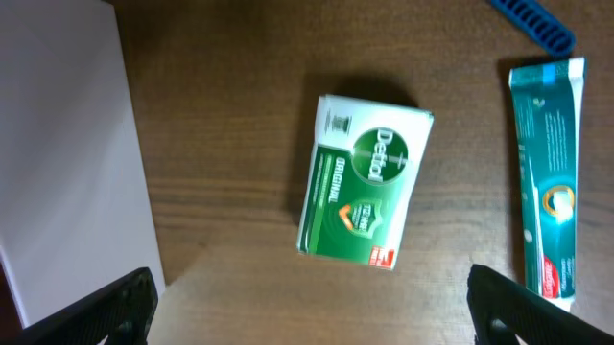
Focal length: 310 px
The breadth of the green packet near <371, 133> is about 5.3 cm.
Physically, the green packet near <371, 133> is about 8.6 cm in length.
